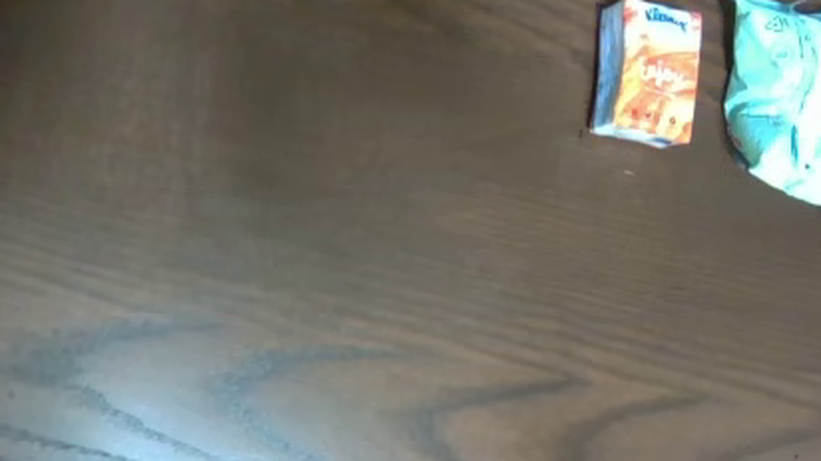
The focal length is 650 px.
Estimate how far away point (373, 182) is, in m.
0.361
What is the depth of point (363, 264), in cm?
36.2
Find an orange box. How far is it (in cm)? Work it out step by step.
Pixel: (648, 32)
Opposite edges: (640, 141), (653, 4)
Size in pixels = √((653 - 640)² + (141 - 4)²) = 138 px
Physical size ≈ 7.4 cm
Distance = focal length · physical size / size in pixels = 650 · 7.4 / 138 = 34.9 cm
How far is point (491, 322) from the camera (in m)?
0.374
